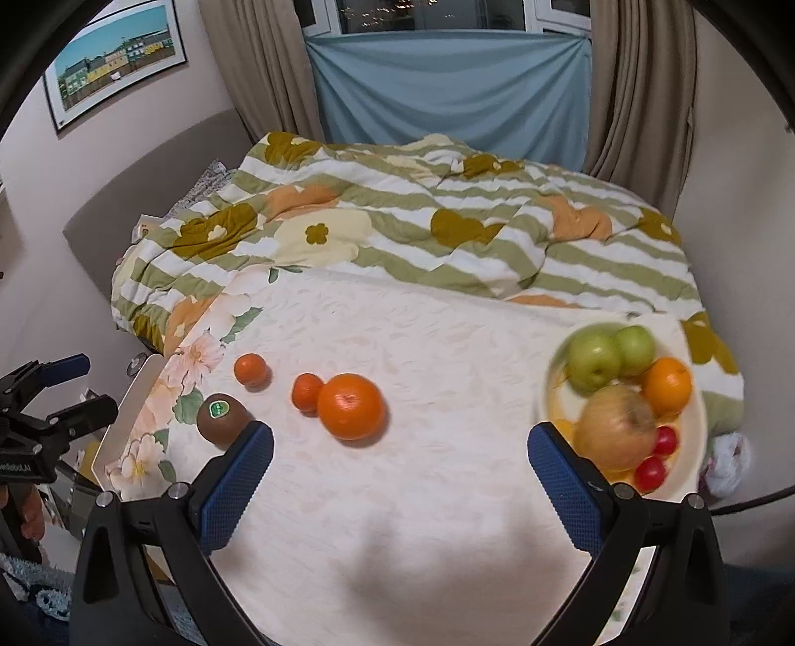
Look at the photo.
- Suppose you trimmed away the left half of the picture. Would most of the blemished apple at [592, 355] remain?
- Yes
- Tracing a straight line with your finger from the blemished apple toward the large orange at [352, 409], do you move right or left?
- Left
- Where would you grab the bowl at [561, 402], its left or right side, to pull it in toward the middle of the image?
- Left
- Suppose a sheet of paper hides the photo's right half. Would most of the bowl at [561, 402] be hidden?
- Yes
